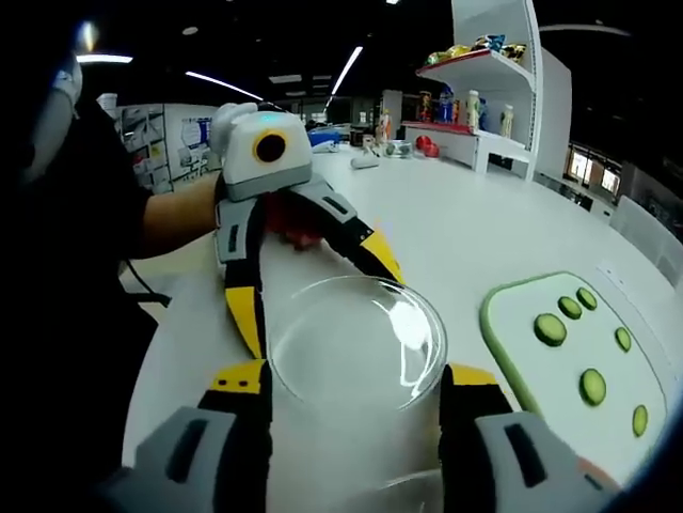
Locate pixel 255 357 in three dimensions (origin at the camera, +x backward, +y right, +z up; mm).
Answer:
(-116, -59, -60)

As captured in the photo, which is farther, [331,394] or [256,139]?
[256,139]

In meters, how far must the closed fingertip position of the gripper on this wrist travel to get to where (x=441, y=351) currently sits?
0.05

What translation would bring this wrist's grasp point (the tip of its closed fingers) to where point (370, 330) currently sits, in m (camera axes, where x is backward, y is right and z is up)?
(-0.021, 0.000, 0.005)

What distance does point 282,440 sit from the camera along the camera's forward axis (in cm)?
8.2

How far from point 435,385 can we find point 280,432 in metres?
0.09

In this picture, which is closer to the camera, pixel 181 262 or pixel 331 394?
pixel 331 394

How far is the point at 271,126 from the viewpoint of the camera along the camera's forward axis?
135 mm

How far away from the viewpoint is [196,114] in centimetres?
457.0

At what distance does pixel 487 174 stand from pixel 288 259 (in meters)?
0.83

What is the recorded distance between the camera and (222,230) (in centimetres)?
15.3

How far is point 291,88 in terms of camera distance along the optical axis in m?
5.17

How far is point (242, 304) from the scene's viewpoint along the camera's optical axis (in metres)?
0.13

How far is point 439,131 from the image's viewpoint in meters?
0.90

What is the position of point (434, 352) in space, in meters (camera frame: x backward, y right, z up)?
(-0.131, 0.053, -0.062)

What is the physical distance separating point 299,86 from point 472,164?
6.84 meters

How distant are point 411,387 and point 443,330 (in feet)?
0.17

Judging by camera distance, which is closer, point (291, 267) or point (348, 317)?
point (348, 317)

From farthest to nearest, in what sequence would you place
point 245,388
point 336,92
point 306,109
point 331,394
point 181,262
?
point 306,109
point 336,92
point 181,262
point 331,394
point 245,388

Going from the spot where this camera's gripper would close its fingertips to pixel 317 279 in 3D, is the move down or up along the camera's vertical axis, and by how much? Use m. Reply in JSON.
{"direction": "up", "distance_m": 0.036}

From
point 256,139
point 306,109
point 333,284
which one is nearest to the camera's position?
point 256,139

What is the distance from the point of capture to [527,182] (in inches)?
30.11

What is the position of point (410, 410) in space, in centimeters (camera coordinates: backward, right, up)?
(-9.9, 3.0, -8.3)

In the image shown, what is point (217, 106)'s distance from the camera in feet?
16.66

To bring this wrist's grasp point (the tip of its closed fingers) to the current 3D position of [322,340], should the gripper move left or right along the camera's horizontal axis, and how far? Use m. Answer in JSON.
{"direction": "left", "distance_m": 0.032}

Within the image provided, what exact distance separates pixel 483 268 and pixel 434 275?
61mm

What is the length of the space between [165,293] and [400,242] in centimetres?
26.4
